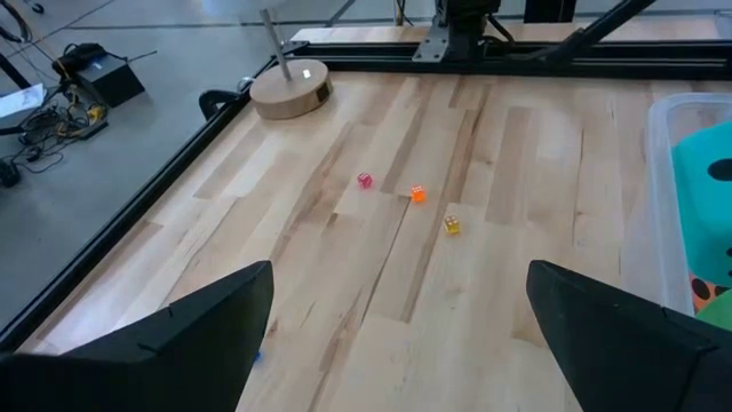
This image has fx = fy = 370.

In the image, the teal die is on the right.
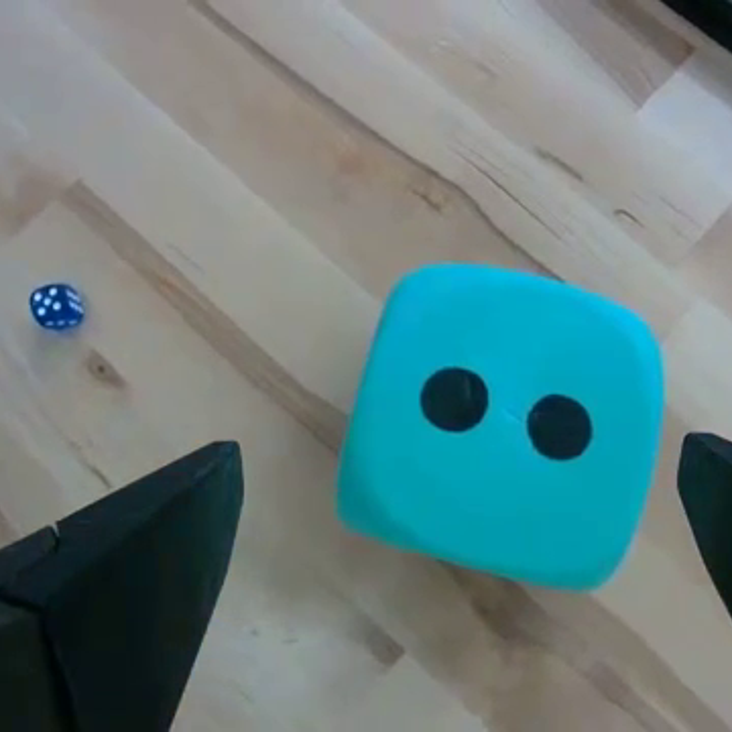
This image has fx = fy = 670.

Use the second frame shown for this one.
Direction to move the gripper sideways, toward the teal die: right.
